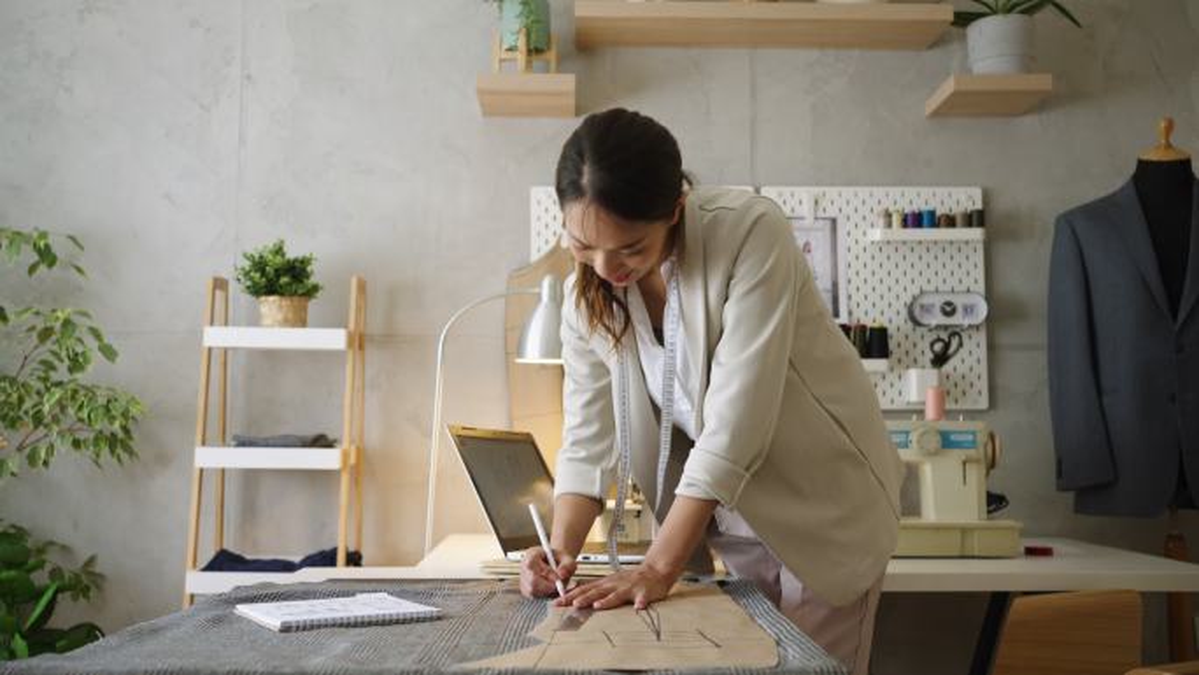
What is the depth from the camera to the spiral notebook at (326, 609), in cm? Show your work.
Edges: (248, 620), (433, 605)
Real size parallel to the image plane ≈ 20.2 cm
Size in pixels = √((433 - 248)² + (620 - 605)²) = 186 px
Focal length ≈ 1110 px
Distance = focal length × real size / size in pixels = 1110 × 20.2 / 186 = 120.5 cm
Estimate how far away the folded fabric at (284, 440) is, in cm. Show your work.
Edges: (231, 440), (337, 440)
Real size parallel to the image plane ≈ 26.8 cm
Size in pixels = 337 - 231 = 106 px
Distance = focal length × real size / size in pixels = 1110 × 26.8 / 106 = 280.6 cm
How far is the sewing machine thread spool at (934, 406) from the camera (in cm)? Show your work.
Edges: (935, 386), (934, 421)
Real size parallel to the image plane ≈ 8.5 cm
Size in pixels = √((935 - 934)² + (421 - 386)²) = 35 px
Distance = focal length × real size / size in pixels = 1110 × 8.5 / 35 = 269.6 cm
